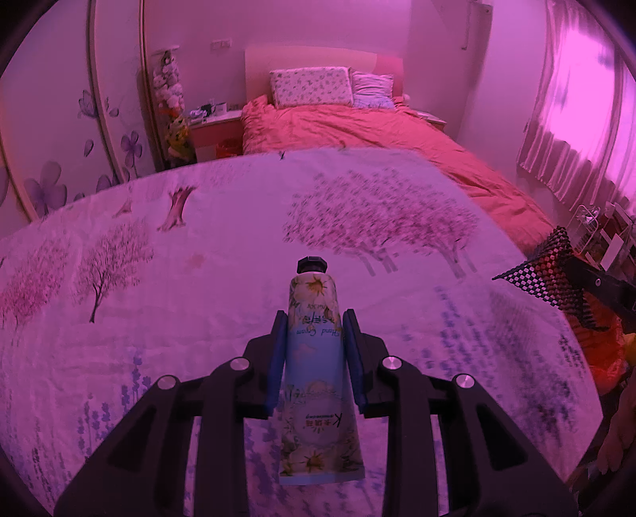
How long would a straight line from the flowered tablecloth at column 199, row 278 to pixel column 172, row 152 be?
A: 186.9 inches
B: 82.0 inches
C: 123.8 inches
B
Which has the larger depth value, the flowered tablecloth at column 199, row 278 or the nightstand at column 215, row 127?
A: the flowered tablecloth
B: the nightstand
B
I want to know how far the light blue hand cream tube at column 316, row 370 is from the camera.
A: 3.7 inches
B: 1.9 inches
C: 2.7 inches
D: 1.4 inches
A
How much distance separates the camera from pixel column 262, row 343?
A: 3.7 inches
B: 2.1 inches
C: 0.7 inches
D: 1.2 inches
A
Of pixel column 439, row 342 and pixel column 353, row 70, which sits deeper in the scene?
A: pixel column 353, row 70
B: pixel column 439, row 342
A
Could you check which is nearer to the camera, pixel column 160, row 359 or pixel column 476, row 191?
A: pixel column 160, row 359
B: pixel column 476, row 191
A
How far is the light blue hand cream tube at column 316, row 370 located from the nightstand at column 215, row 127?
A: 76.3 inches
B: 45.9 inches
A
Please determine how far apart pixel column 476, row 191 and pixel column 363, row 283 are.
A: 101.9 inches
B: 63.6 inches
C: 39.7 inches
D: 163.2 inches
C
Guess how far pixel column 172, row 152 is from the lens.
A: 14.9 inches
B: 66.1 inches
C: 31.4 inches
B
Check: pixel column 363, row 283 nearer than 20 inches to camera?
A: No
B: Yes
B
